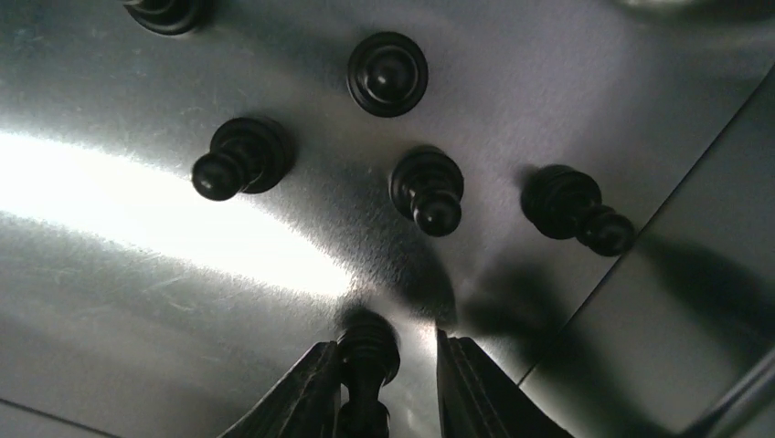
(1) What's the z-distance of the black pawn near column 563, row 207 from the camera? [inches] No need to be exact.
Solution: Roughly 3 in.
